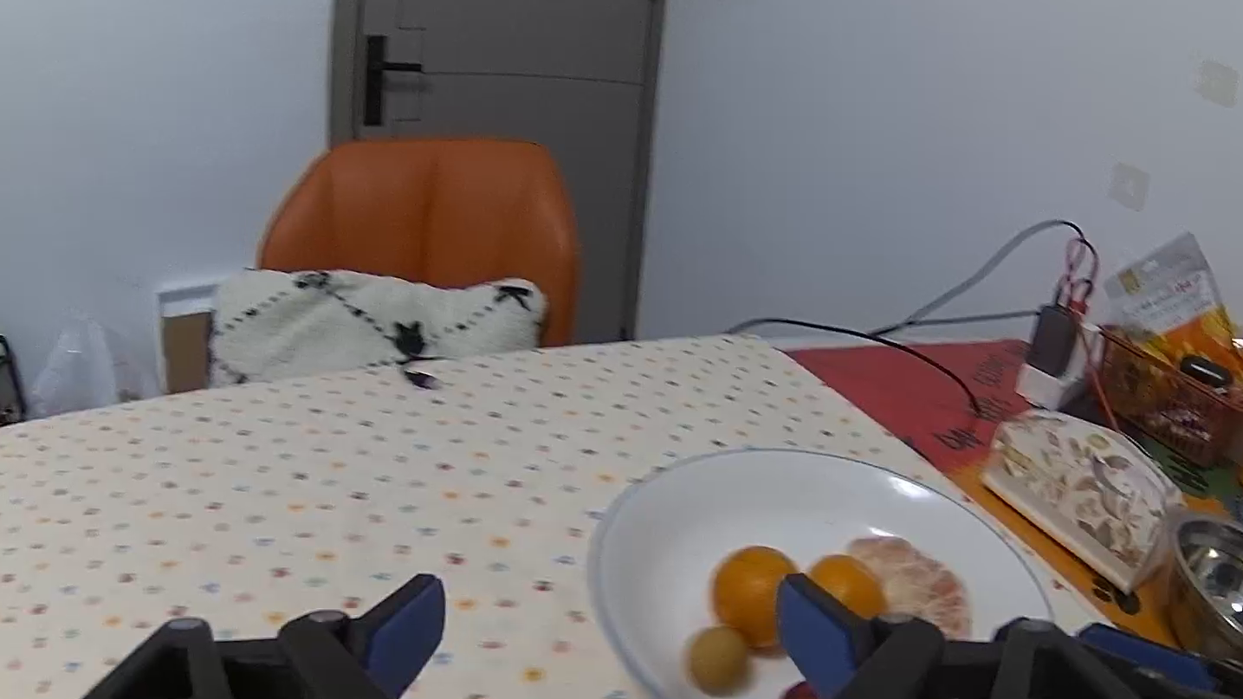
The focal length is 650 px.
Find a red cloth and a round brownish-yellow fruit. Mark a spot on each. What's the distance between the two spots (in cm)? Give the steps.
Red cloth: at (891, 386), depth: about 54.6 cm
Round brownish-yellow fruit: at (747, 578), depth: about 24.6 cm
Offset in the image plane: about 22.2 cm
Depth offset = 54.6 - 24.6 = 30.0 cm
Straight-line distance = sqrt(offset in the image plane^2 + depth offset^2) = sqrt(22.2^2 + 30.0^2) = 37.3 cm
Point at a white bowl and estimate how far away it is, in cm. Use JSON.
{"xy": [661, 542], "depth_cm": 29.3}
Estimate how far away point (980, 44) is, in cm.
73.8
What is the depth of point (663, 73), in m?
1.600
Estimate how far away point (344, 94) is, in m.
1.338
